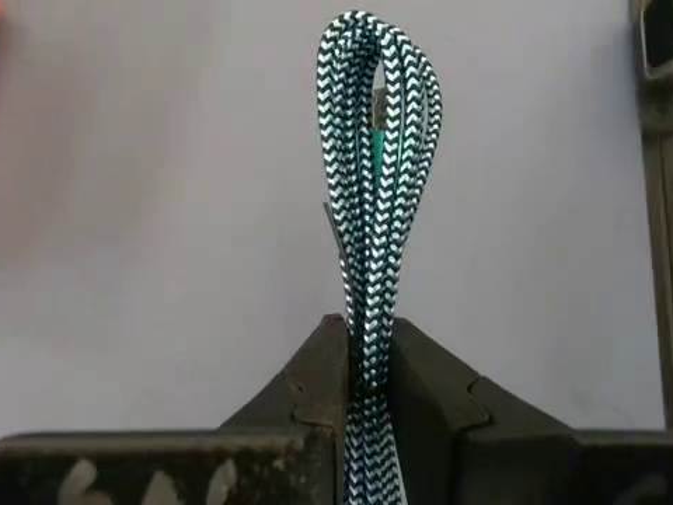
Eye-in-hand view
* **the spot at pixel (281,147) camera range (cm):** 21.5
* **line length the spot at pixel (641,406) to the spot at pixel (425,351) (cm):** 21.3
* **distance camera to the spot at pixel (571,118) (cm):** 25.8
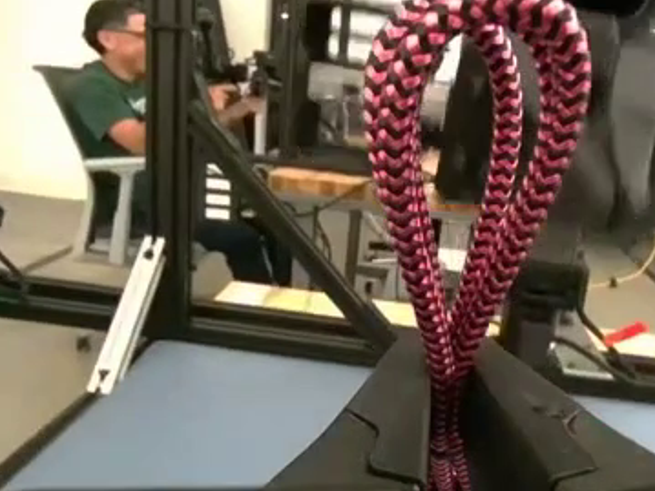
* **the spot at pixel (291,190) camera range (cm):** 154.0
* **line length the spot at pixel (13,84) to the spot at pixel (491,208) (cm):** 429.0
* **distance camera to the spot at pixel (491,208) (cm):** 8.3
